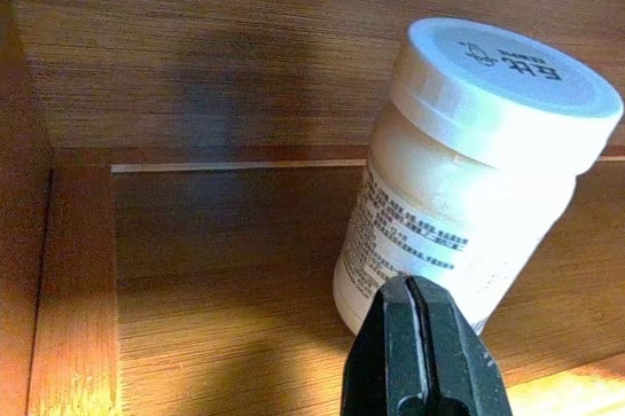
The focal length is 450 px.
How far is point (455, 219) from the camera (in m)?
0.121
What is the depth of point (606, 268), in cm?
25.8
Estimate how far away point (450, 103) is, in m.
0.106
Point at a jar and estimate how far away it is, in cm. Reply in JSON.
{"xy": [487, 130], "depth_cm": 10.5}
